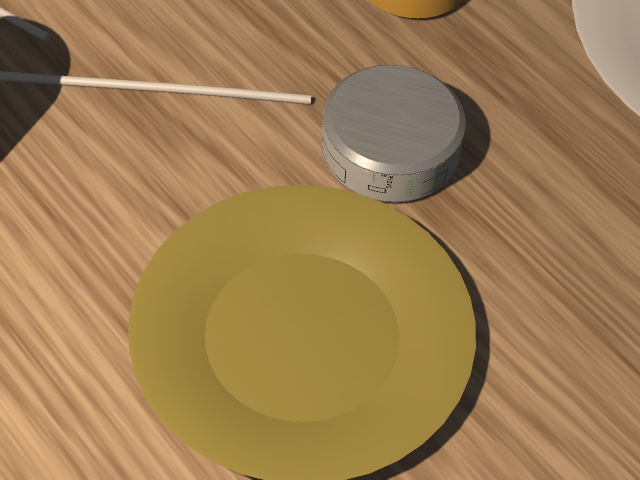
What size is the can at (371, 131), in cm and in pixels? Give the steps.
Actual size ~ 8.3 cm
Endpoints: (322, 129), (462, 137)
Size in pixels = sqrt((462 - 322)**2 + (137 - 129)**2) = 140 px
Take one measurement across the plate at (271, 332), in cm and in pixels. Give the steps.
Actual size ~ 18.7 cm
Endpoints: (129, 332), (475, 332)
Size in pixels = 475 - 129 = 346 px
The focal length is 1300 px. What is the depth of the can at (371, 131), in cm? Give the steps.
Depth = focal length * actual size / size in pixels = 1300 * 8.3 / 140 = 77.1 cm
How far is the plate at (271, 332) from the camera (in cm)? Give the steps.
Depth = focal length * actual size / size in pixels = 1300 * 18.7 / 346 = 70.3 cm
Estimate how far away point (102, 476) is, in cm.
67.0
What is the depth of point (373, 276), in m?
0.74
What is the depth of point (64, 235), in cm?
75.5
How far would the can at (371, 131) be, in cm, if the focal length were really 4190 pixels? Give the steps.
Depth = focal length * actual size / size in pixels = 4190 * 8.3 / 140 = 248.4 cm
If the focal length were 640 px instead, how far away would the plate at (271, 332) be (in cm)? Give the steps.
Depth = focal length * actual size / size in pixels = 640 * 18.7 / 346 = 34.6 cm
